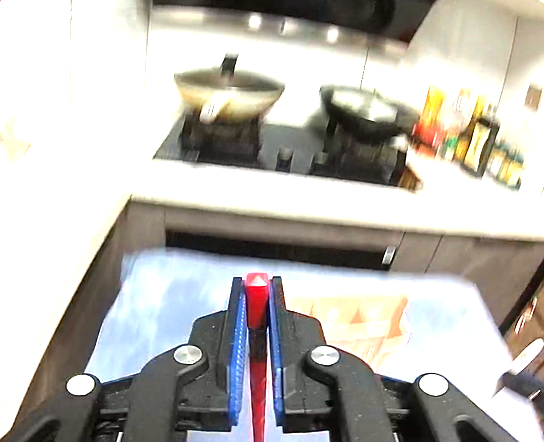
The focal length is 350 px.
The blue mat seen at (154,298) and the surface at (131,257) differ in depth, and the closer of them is the blue mat seen at (154,298).
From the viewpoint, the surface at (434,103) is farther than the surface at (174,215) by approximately 40.9 cm.
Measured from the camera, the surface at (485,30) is 106.0 cm away.
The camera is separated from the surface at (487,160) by 104.8 cm.
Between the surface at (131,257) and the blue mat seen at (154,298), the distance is 14.4 cm.
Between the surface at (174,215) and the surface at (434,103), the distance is 104.6 cm.
